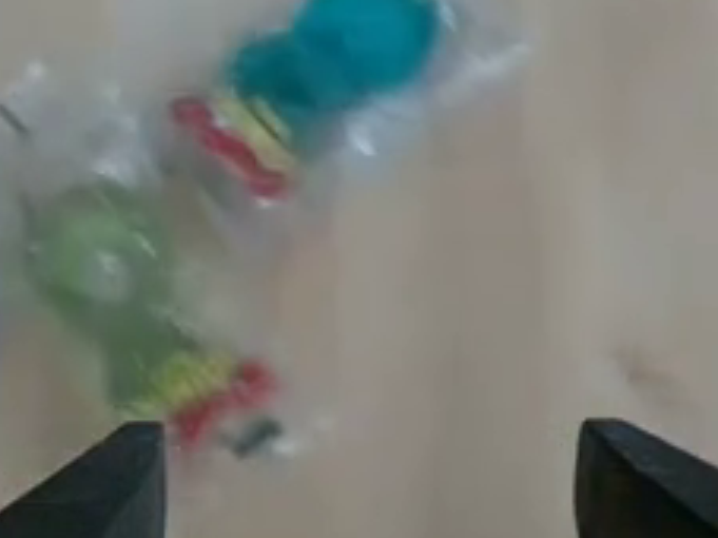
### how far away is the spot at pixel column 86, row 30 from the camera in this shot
190 mm.

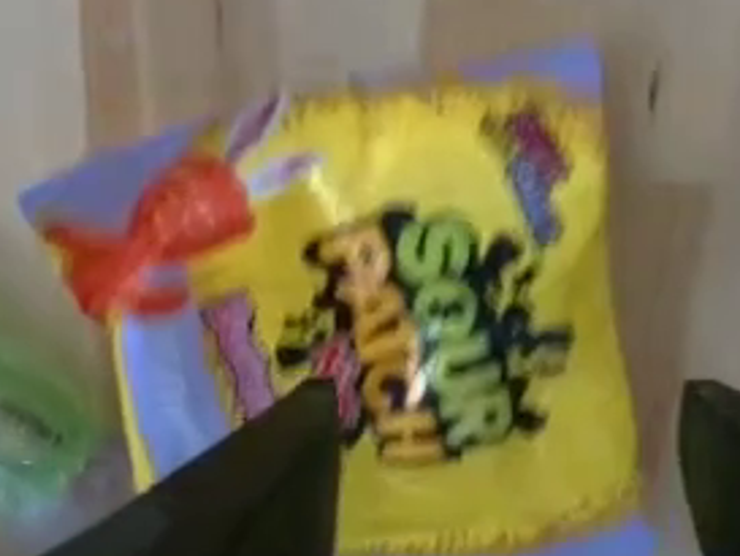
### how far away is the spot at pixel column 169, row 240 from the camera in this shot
123 mm.

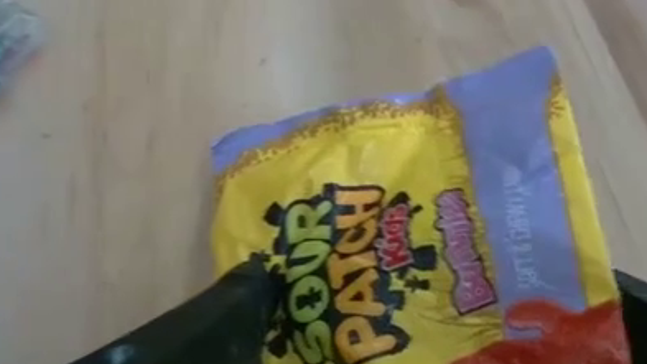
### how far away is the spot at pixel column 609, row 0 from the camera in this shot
126 mm.

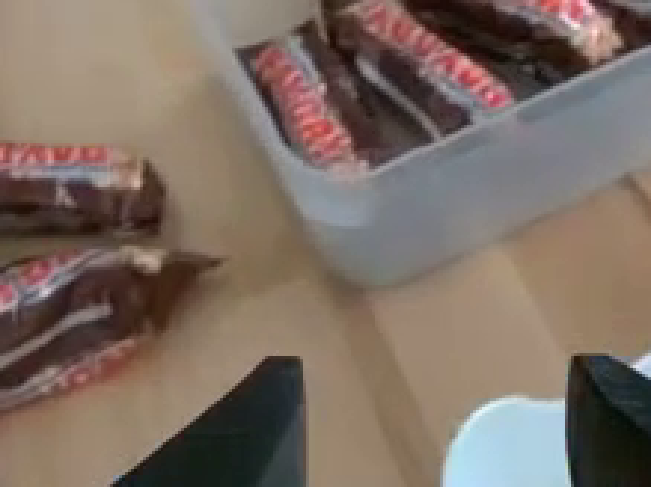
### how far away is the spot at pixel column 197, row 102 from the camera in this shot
341 mm.

